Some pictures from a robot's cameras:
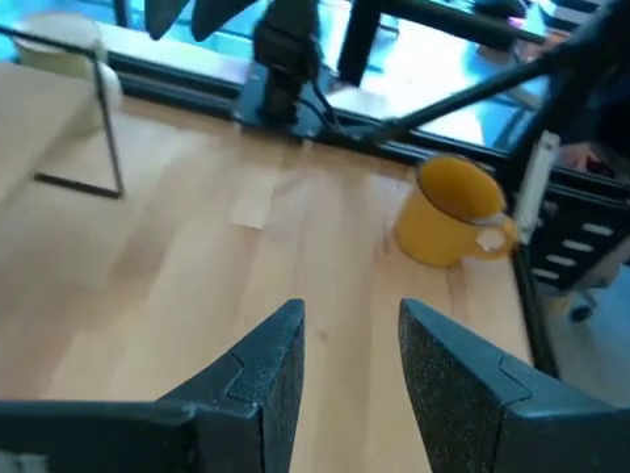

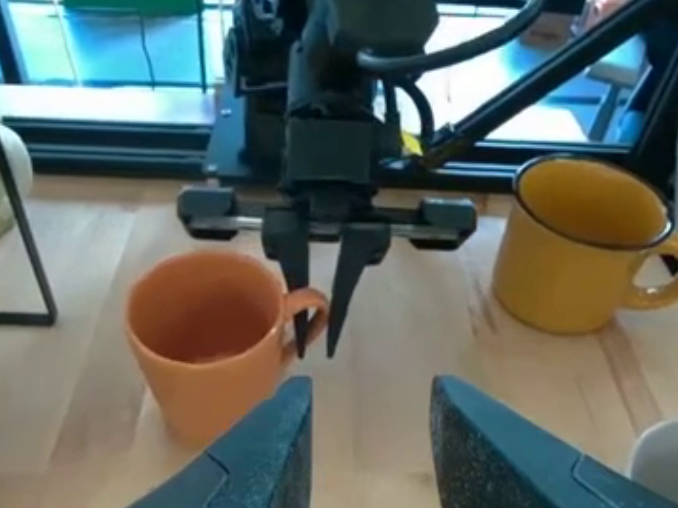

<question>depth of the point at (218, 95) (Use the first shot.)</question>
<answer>26.0 in</answer>
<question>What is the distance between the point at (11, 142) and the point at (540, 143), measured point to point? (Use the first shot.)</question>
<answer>24.2 in</answer>
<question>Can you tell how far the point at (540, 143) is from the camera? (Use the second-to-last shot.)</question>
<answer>23.3 in</answer>
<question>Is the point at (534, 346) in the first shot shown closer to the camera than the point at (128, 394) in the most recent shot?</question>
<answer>No</answer>
